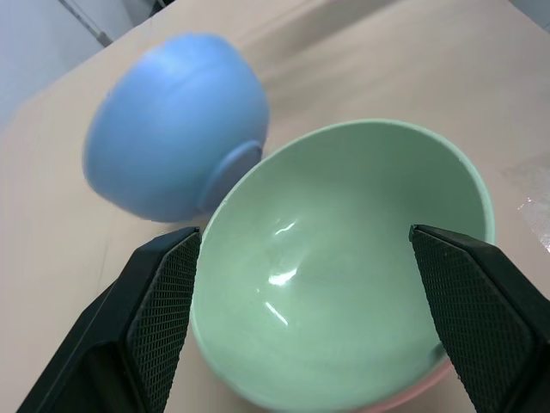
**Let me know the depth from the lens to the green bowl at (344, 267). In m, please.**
0.187 meters.

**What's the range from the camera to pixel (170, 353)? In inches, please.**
2.9 inches.

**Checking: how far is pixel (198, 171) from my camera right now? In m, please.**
0.202 meters.

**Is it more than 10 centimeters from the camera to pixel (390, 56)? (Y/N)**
Y.

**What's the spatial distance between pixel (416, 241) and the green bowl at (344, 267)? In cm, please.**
9.0 centimeters.

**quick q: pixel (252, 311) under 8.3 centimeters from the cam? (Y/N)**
N.

